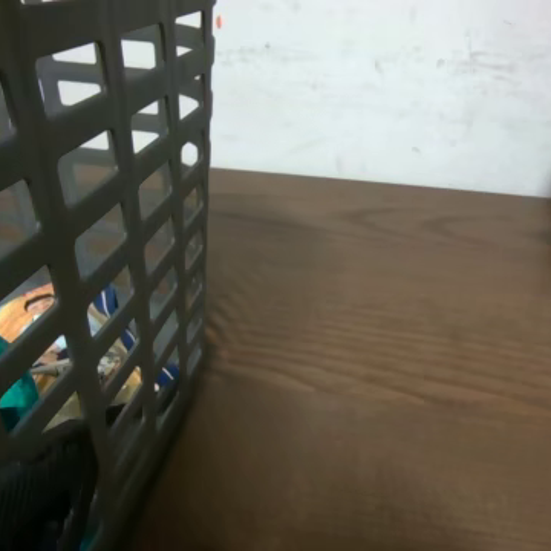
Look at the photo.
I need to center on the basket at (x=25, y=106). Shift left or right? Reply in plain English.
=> The basket at (x=25, y=106) lies to the gripper's left.
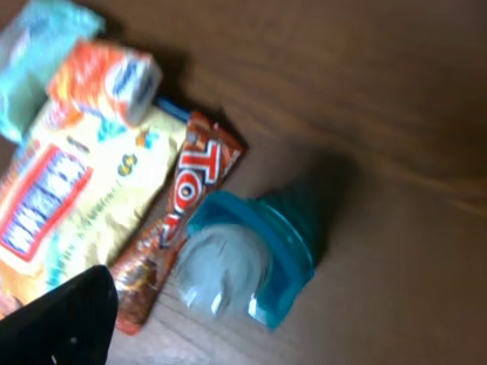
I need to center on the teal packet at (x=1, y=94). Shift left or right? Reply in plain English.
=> The teal packet at (x=1, y=94) lies to the gripper's left.
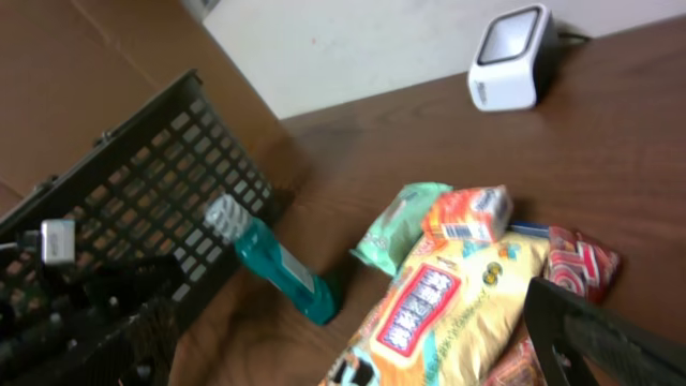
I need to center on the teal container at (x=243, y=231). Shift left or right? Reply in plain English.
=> The teal container at (x=243, y=231) lies to the gripper's left.
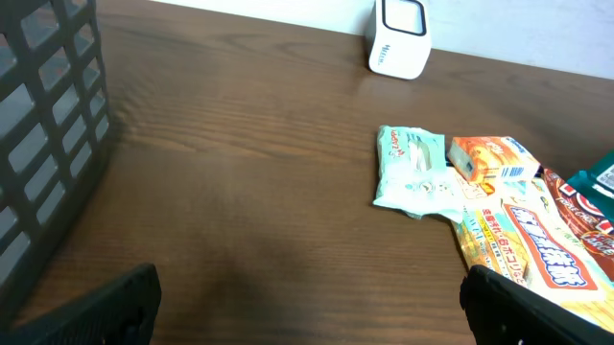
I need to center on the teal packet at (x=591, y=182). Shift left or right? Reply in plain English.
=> The teal packet at (x=591, y=182) lies to the gripper's right.
